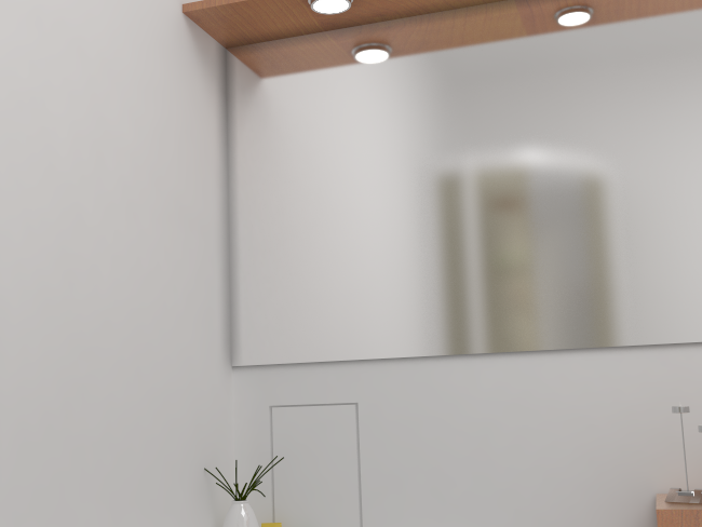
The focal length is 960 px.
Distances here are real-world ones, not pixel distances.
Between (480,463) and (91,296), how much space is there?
101cm

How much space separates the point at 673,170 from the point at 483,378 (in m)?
0.66

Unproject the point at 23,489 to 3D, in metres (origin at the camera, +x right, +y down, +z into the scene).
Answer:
(-0.57, 0.39, 1.64)

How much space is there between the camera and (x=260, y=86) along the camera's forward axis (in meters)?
2.61

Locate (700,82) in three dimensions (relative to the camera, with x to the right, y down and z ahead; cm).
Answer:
(81, -42, 227)

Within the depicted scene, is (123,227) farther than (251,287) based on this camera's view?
No

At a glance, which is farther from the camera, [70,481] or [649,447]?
[649,447]

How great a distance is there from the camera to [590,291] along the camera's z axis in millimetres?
2279

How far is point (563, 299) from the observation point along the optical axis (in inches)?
90.3

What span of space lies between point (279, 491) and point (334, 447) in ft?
0.61

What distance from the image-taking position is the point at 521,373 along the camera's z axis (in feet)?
7.57

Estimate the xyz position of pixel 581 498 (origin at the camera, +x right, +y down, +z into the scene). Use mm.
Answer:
(530, 541, 2227)

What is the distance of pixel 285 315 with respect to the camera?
2498 mm

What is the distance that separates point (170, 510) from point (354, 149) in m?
1.02

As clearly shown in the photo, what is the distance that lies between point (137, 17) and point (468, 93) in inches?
32.8

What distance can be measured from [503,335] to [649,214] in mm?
439

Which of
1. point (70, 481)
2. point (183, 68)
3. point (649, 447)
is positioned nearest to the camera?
point (70, 481)

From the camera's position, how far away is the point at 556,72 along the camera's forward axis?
238cm

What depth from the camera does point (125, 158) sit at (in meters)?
2.08

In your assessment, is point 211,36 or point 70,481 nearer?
point 70,481

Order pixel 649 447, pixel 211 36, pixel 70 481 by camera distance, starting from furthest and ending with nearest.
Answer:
pixel 211 36
pixel 649 447
pixel 70 481

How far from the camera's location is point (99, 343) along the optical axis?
6.30 ft

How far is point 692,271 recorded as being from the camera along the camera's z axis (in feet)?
7.28
